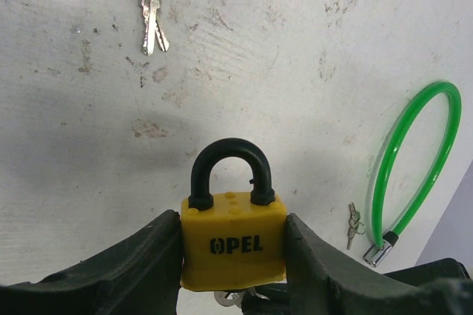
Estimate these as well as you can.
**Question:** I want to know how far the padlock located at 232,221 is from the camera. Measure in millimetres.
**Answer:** Roughly 127mm from the viewpoint.

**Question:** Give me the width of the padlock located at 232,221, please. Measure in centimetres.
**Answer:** Best guess: 4.2cm.

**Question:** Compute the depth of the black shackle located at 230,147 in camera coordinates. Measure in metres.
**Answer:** About 0.126m from the camera.

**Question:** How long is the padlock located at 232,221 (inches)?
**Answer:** Looks like 2.5in.

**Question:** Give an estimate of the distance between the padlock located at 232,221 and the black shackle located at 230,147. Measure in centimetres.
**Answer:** Approximately 2.9cm.

